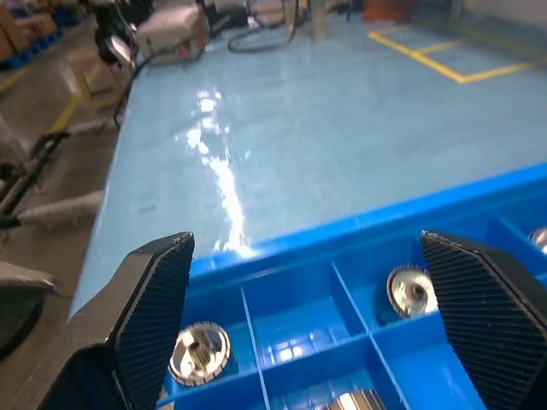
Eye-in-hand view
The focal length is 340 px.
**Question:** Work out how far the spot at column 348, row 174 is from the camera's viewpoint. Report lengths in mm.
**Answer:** 337 mm.

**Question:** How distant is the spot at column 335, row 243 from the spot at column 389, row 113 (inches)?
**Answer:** 11.3 in.

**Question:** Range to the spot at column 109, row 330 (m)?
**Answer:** 0.060 m.

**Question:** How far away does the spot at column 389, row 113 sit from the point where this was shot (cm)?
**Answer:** 42.2 cm.

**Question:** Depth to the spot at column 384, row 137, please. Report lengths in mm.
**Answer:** 380 mm.

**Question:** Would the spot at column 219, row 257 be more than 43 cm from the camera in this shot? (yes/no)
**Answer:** No.

